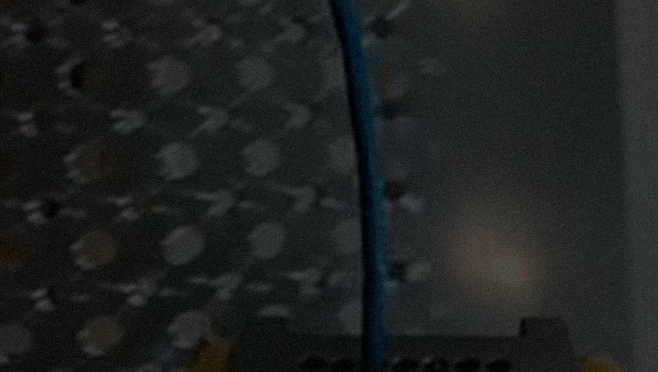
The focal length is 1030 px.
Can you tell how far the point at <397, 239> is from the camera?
252 mm
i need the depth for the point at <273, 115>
248 mm
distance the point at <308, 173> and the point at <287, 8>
39 mm
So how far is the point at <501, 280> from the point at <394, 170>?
39 mm
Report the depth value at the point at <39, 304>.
240 mm
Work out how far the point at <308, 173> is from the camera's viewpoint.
249 mm
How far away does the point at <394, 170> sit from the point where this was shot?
252 mm
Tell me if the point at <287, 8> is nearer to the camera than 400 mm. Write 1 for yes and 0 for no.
1
